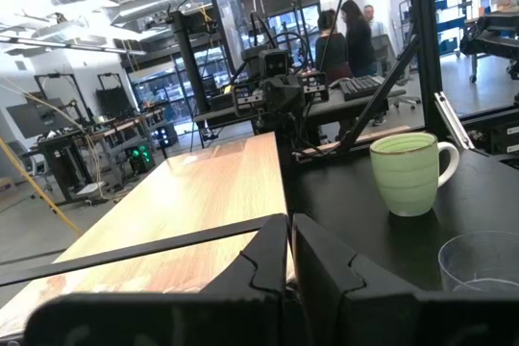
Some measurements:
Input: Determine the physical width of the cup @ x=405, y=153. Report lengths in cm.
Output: 12.2 centimetres
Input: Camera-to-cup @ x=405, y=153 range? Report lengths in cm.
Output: 39.9 centimetres
